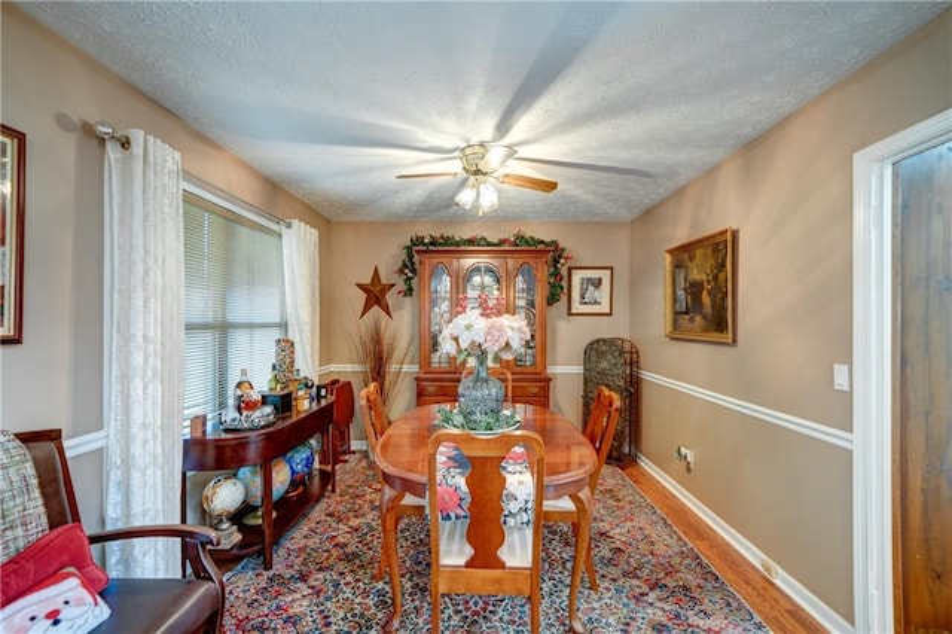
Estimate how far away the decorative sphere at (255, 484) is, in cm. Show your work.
Opposite edges: (237, 478), (287, 462)
Physical span ≈ 32.0 cm
Span in pixels = √((287 - 237)² + (478 - 462)²) = 52 px
Focal length ≈ 420 px
Distance from the camera = focal length · physical span / span in pixels = 420 · 32.0 / 52 = 258.5 cm
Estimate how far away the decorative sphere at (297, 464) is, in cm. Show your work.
Opposite edges: (296, 446), (306, 476)
Physical span ≈ 21.6 cm
Span in pixels = √((306 - 296)² + (476 - 446)²) = 32 px
Distance from the camera = focal length · physical span / span in pixels = 420 · 21.6 / 32 = 283.5 cm
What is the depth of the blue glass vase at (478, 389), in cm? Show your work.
Opposite edges: (478, 347), (477, 429)
Physical span ≈ 40.9 cm
Span in pixels = √((478 - 477)² + (429 - 347)²) = 82 px
Distance from the camera = focal length · physical span / span in pixels = 420 · 40.9 / 82 = 209.5 cm
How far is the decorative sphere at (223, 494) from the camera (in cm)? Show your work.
Opposite edges: (202, 496), (245, 496)
Physical span ≈ 24.4 cm
Span in pixels = 245 - 202 = 43 px
Distance from the camera = focal length · physical span / span in pixels = 420 · 24.4 / 43 = 238.3 cm
